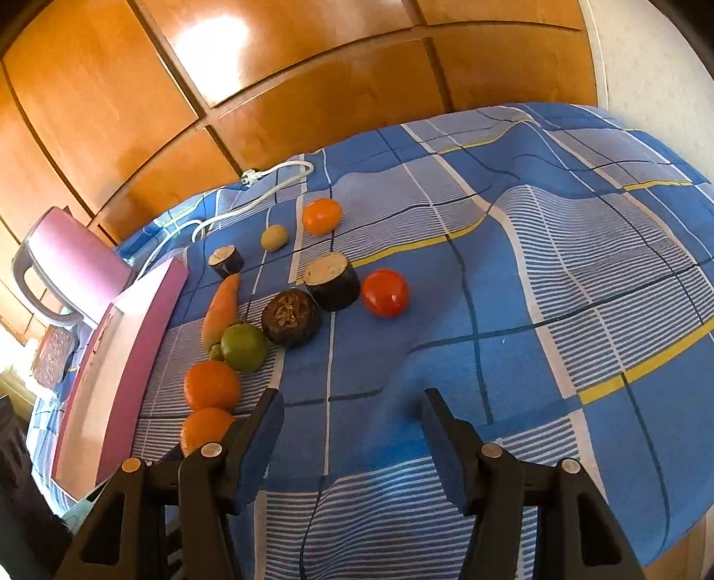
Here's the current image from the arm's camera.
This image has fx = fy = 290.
the surface at (524,420) observed depth (mm): 104
farther from lens, the surface at (311,291) or the surface at (157,312): surface at (157,312)
lens-to-surface at (526,214) distance (mm): 171
viewer distance to the surface at (556,447) (mm): 89
